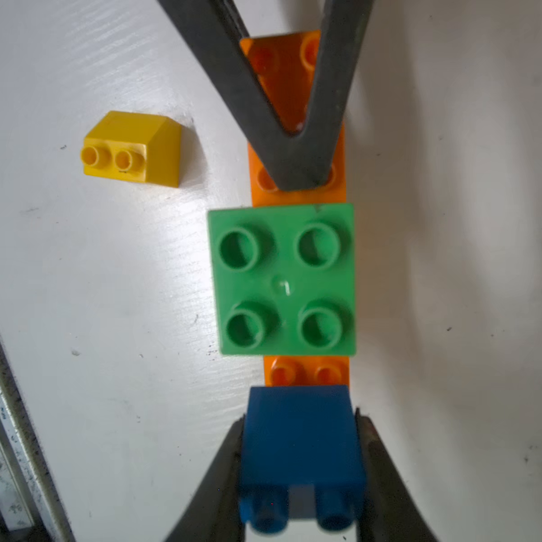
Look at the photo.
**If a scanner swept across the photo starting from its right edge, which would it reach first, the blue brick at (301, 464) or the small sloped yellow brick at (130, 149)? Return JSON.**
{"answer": "the blue brick"}

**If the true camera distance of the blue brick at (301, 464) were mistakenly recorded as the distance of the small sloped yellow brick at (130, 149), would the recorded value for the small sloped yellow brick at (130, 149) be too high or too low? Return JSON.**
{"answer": "too low"}

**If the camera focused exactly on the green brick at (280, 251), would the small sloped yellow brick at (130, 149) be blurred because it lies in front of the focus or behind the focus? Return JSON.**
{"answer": "behind the focus"}

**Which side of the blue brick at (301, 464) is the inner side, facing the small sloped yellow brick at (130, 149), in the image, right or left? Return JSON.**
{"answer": "left"}

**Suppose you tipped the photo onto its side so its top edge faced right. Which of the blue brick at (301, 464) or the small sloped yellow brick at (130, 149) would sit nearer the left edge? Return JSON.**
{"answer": "the blue brick"}

